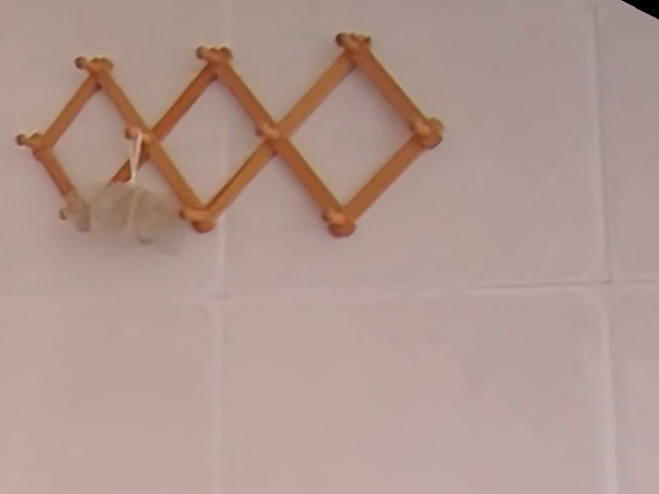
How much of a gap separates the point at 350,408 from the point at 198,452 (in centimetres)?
20.2

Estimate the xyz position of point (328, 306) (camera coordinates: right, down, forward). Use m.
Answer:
(-0.002, 0.073, 1.012)

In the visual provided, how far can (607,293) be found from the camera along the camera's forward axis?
2.759ft

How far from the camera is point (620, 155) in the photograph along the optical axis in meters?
0.841

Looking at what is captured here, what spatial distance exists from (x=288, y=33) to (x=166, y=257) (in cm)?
32.8

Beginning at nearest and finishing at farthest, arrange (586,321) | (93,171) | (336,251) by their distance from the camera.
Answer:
(586,321), (336,251), (93,171)

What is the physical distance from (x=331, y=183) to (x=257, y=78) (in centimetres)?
17.1

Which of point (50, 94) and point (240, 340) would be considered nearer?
point (240, 340)

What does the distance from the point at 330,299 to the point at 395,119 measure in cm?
23.3

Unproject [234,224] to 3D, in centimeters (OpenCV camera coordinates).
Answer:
(-12.1, -2.8, 104.6)

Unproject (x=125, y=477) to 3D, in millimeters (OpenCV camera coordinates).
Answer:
(-256, 290, 1029)

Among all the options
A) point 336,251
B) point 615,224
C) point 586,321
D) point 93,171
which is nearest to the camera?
point 586,321

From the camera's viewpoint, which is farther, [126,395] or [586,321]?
[126,395]

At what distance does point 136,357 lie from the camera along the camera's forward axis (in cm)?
105.7

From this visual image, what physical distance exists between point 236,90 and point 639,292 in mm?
554

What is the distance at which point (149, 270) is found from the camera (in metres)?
1.075

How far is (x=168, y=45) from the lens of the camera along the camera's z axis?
3.683 feet

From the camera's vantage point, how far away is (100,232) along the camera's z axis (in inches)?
39.72

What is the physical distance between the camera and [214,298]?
40.91 inches

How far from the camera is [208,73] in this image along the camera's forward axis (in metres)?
1.087

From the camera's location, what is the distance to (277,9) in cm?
105.4

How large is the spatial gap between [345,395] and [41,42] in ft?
2.153

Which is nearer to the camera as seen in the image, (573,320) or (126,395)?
(573,320)
